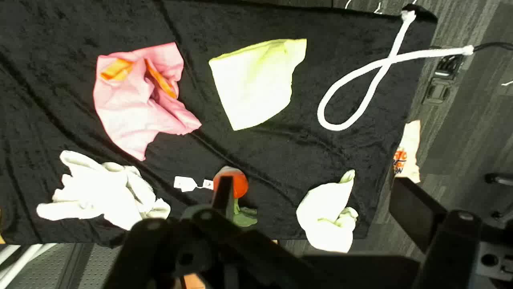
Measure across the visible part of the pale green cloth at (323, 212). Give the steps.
Actual size ≈ 16.2 cm
Edge pixels: (296, 214), (355, 210)
Size in pixels = √((355 − 296)² + (214 − 210)²) = 59 px
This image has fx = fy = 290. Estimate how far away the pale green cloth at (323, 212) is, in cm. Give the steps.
Distance = focal length × actual size / size in pixels = 290 × 16.2 / 59 = 79.6 cm
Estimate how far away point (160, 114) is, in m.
0.583
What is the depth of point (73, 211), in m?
0.697
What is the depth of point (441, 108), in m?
1.603
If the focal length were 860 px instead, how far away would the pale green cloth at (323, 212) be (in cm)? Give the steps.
Distance = focal length × actual size / size in pixels = 860 × 16.2 / 59 = 236.1 cm
